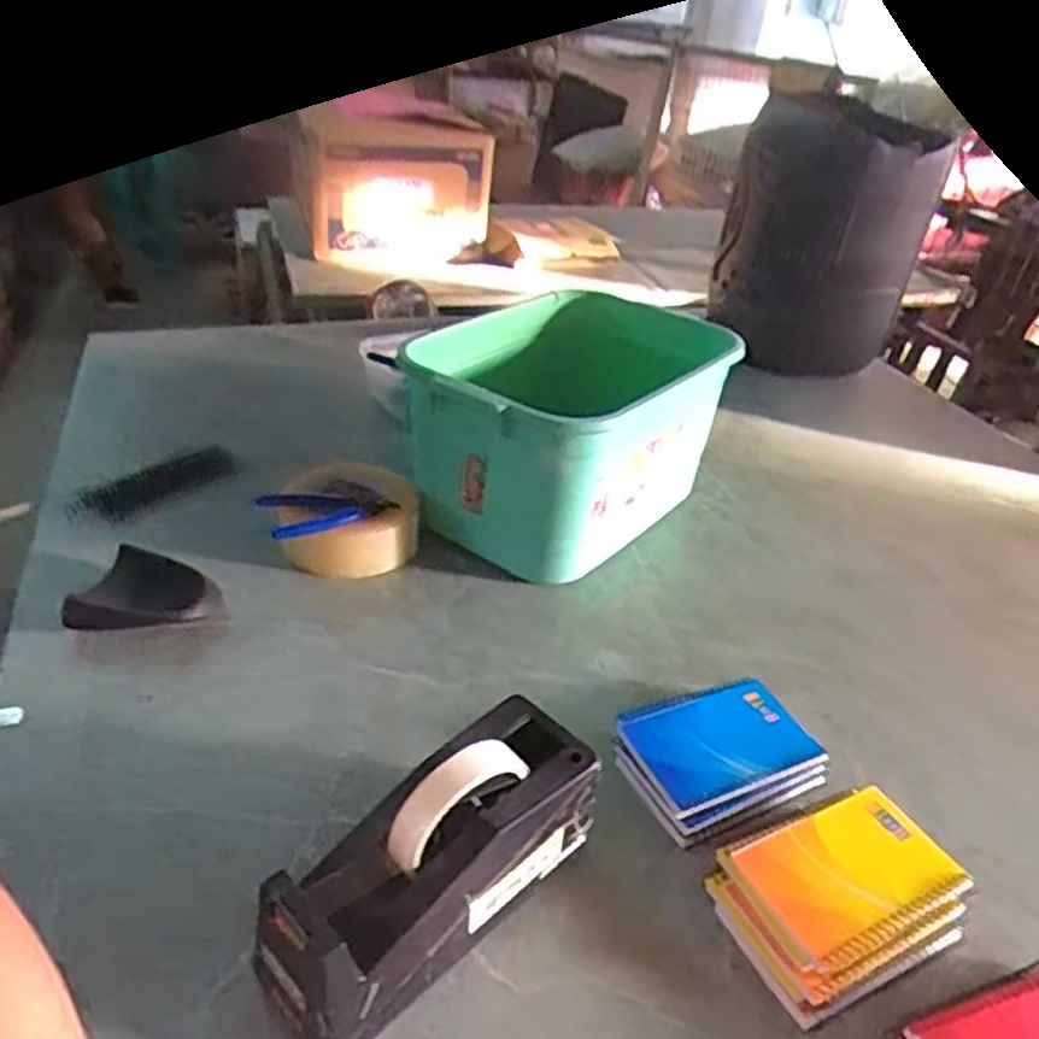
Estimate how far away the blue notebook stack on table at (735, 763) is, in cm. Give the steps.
Opposite edges: (635, 790), (795, 719)
Physical size ~ 12.7 cm
Size in the image = sqrt((795 - 635)**2 + (790 - 719)**2) = 175 px
Focal length ~ 820 px
Distance from the camera = focal length * physical size / size in the image = 820 * 12.7 / 175 = 59.5 cm
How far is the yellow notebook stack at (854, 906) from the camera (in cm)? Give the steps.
Opposite edges: (743, 953), (933, 840)
Physical size ~ 13.9 cm
Size in the image = sqrt((933 - 743)**2 + (953 - 840)**2) = 221 px
Distance from the camera = focal length * physical size / size in the image = 820 * 13.9 / 221 = 51.6 cm
